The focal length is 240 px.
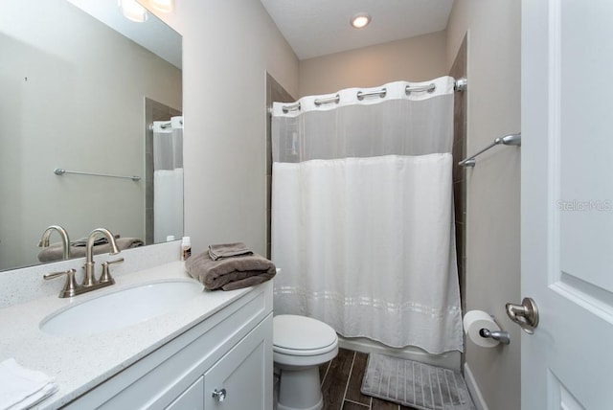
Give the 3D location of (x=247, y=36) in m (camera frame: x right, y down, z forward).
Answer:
(-0.40, -1.14, 1.64)

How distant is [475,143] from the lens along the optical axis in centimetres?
132

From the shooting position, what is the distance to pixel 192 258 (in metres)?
1.01

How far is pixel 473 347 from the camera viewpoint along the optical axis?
1412 mm

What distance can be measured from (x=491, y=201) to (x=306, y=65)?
213 cm

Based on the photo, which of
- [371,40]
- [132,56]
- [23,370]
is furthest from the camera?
[371,40]

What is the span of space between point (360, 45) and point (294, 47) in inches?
24.1

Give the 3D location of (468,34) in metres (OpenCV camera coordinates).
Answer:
(0.95, -0.99, 1.42)

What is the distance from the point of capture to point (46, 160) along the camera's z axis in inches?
30.5

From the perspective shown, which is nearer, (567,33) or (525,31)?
(567,33)

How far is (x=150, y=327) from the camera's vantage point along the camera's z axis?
58 centimetres

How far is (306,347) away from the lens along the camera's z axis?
1.24 metres

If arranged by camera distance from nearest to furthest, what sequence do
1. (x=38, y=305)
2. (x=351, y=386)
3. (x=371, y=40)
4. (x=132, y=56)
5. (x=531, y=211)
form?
(x=531, y=211), (x=38, y=305), (x=132, y=56), (x=351, y=386), (x=371, y=40)

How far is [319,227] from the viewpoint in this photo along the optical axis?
1.83 m

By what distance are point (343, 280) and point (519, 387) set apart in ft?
3.36

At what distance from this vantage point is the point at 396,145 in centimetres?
164

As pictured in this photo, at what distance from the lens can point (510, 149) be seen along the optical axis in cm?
97

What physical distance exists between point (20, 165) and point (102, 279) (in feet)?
1.38

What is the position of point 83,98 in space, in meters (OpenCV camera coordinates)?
(-0.79, -0.38, 0.87)

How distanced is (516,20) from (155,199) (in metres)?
1.62

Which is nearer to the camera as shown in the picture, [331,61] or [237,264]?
[237,264]

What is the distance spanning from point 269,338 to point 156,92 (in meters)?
1.20

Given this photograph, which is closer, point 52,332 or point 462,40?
point 52,332
